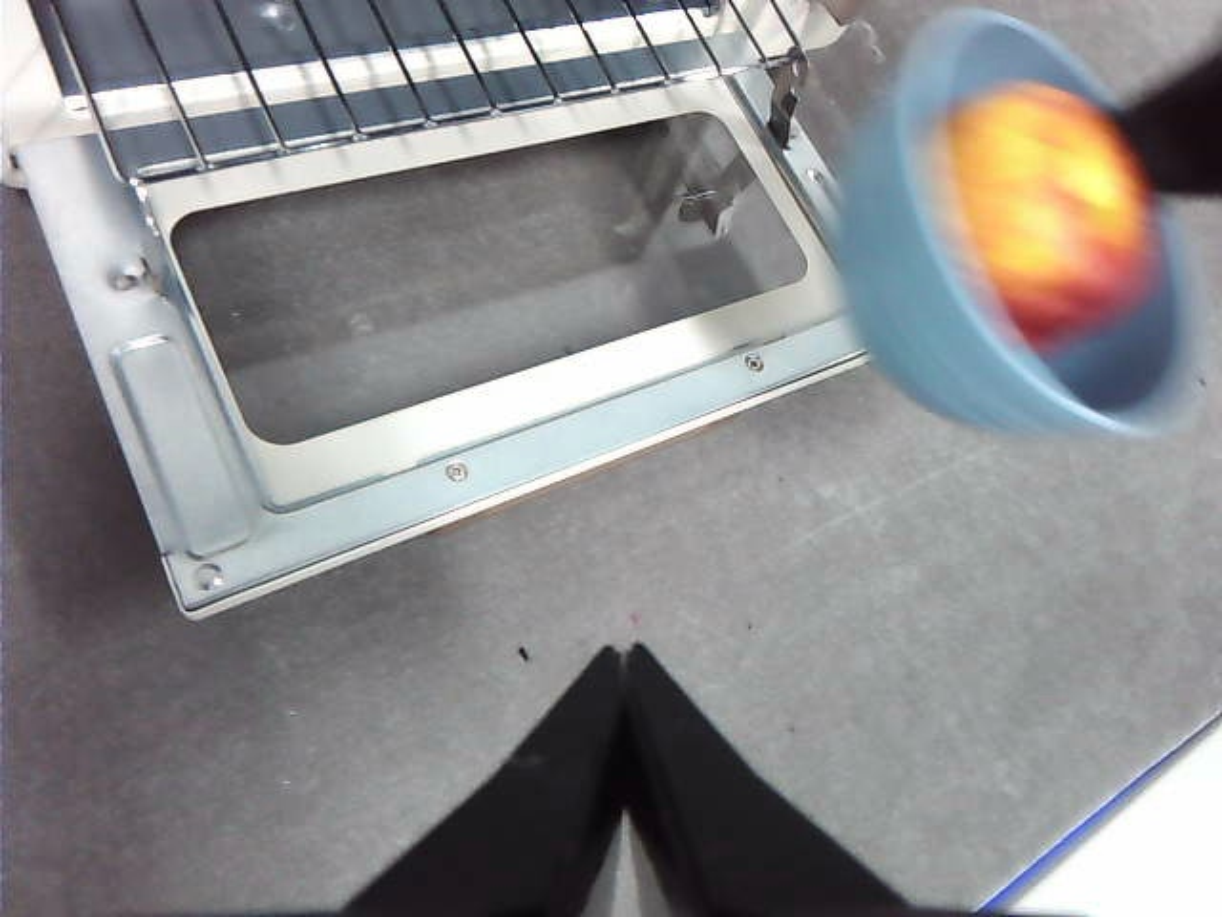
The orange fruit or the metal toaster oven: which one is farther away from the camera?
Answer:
the metal toaster oven
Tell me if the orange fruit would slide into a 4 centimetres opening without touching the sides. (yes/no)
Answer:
no
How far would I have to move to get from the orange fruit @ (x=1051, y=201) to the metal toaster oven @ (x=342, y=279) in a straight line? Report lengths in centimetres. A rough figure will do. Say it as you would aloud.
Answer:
twenty-five centimetres
